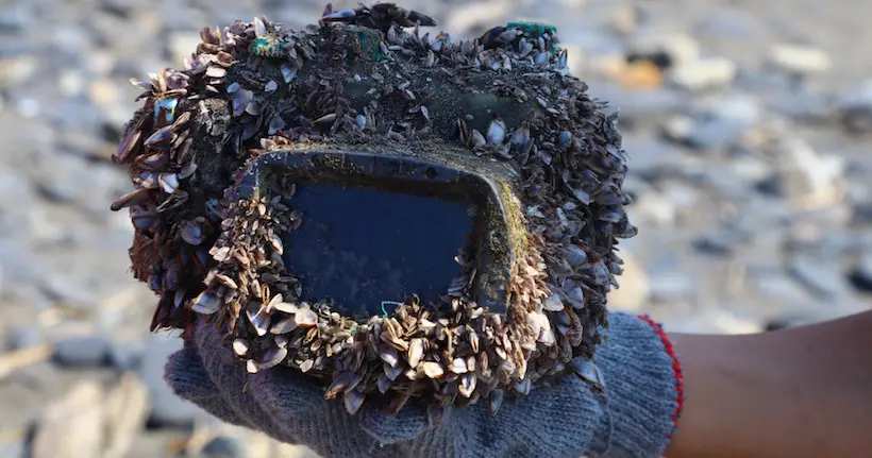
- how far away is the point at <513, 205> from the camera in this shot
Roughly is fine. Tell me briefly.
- About 443 millimeters from the camera.
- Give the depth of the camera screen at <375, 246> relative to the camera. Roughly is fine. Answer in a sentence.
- The camera is 447 millimeters from the camera screen at <375, 246>.
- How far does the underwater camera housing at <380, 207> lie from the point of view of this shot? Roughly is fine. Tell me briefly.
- About 445 millimeters.
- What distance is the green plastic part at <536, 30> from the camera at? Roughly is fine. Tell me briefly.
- 484 millimeters from the camera.
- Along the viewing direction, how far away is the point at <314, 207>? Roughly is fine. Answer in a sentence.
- The point at <314, 207> sits about 450 millimeters away.
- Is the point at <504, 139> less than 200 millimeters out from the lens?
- no
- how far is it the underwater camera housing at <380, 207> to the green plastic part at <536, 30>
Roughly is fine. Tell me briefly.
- Roughly 90 millimeters.
